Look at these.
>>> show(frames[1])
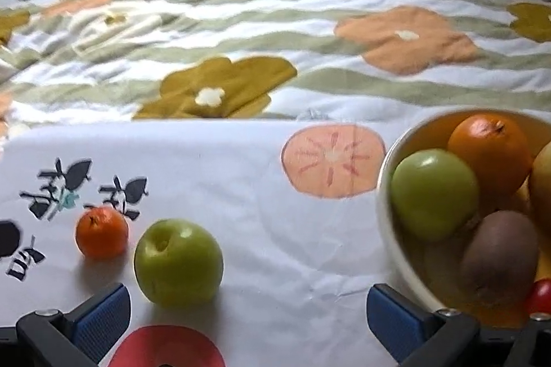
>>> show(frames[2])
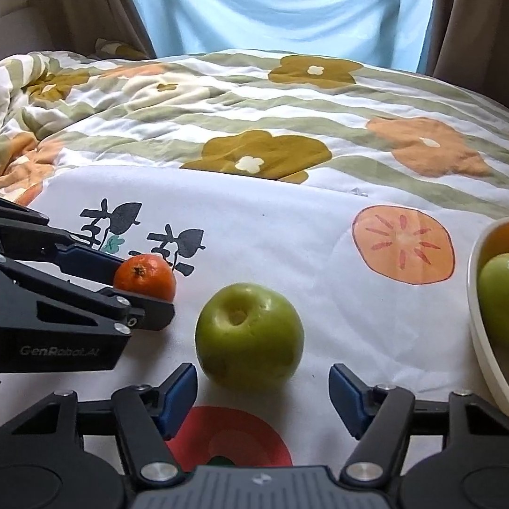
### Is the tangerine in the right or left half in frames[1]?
Right.

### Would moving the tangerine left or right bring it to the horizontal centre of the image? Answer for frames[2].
Right.

